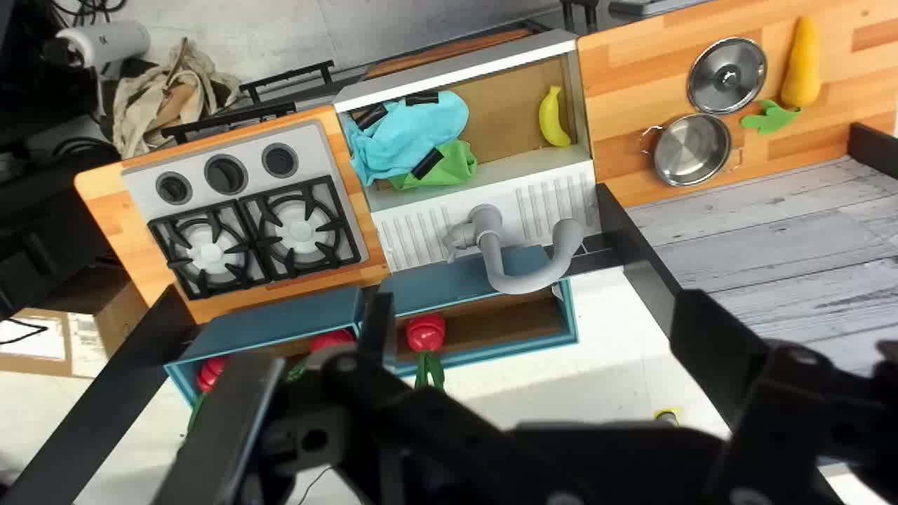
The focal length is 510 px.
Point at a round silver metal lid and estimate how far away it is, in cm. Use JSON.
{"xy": [727, 74], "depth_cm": 65.5}
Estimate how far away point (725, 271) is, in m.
0.594
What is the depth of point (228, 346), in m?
0.757
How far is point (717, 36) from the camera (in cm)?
63.7
